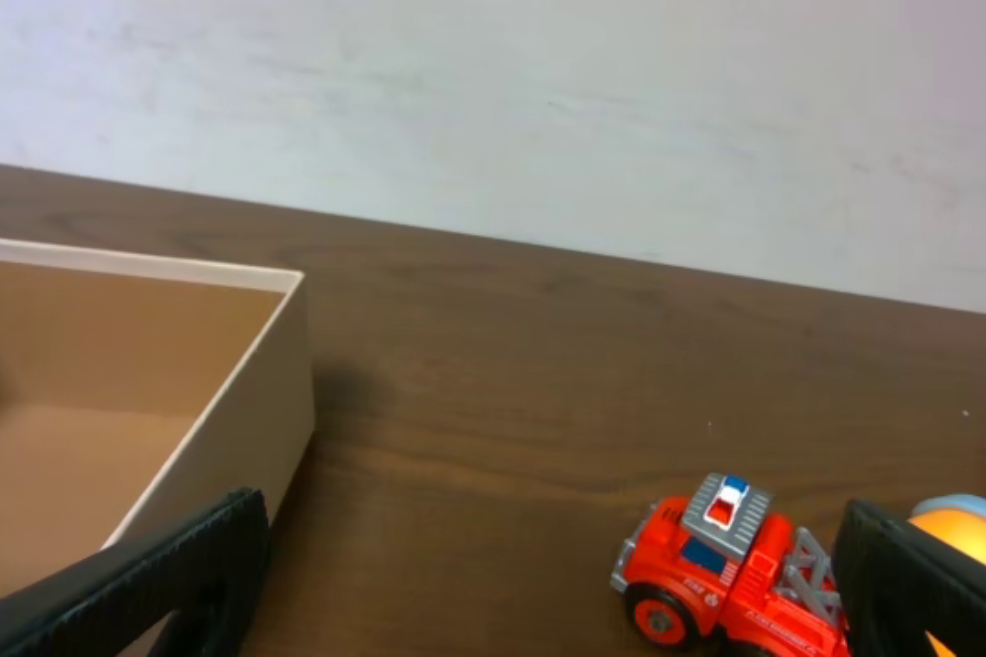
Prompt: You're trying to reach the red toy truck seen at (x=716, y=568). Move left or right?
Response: right

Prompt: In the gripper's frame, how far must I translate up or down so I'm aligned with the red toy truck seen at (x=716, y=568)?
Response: 114 millimetres down

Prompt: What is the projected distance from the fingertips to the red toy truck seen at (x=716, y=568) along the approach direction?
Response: 102 millimetres

